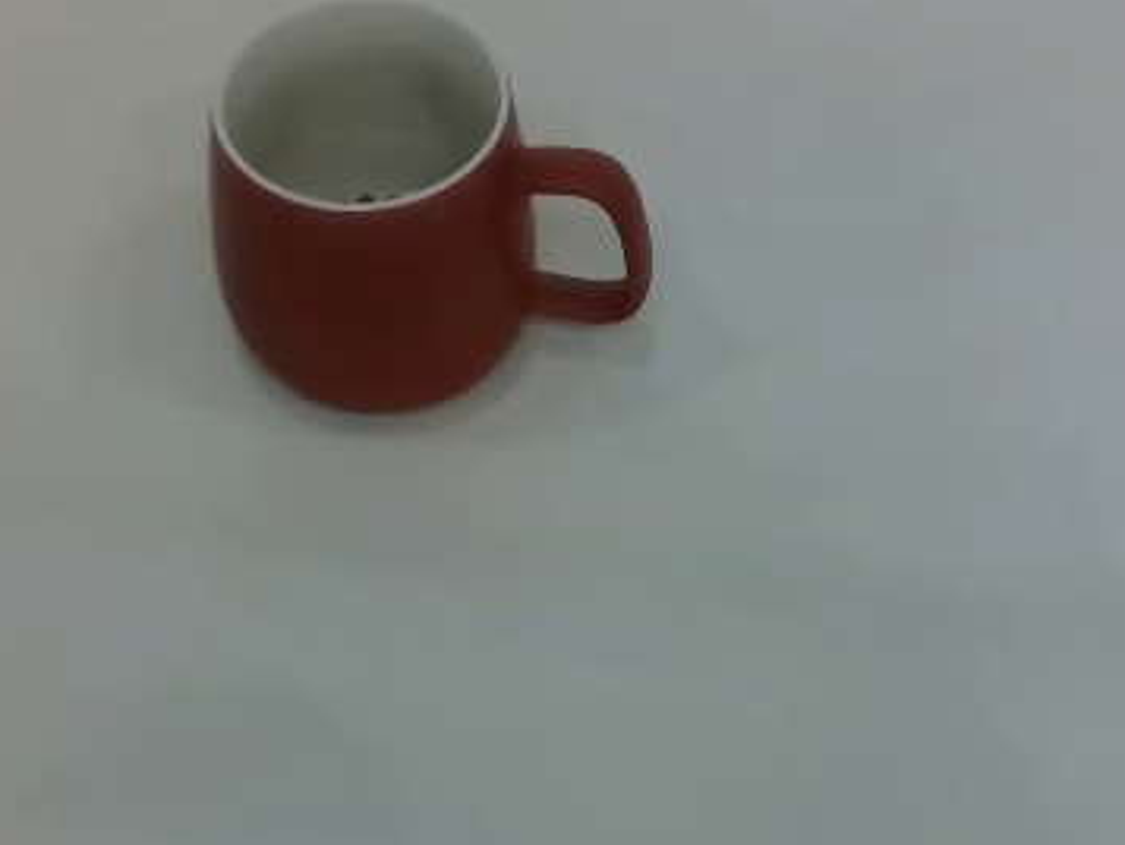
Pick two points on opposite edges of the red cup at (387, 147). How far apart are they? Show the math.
True size ≈ 11.2 cm
Edge pixels: (326, 8), (486, 372)
Size in pixels = √((486 − 326)² + (372 − 8)²) = 398 px
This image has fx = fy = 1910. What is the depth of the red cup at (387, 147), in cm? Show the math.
Depth = focal length × true size ÷ size in pixels = 1910 × 11.2 ÷ 398 = 53.7 cm
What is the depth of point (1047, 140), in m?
0.637
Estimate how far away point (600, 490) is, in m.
0.565
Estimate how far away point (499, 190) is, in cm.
52.0
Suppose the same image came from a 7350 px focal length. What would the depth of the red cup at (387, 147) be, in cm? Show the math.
Depth = focal length × true size ÷ size in pixels = 7350 × 11.2 ÷ 398 = 206.8 cm
